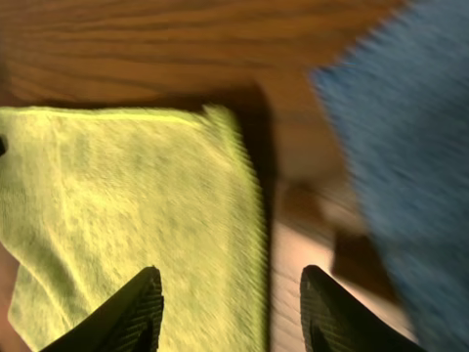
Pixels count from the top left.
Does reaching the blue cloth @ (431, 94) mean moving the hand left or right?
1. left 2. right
2.
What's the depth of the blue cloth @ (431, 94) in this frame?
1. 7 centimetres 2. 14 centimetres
1.
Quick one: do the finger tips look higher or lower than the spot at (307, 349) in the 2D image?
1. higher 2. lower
1.
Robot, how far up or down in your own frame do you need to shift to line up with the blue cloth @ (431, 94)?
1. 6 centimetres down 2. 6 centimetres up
2.
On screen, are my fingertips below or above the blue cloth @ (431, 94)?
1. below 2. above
1.
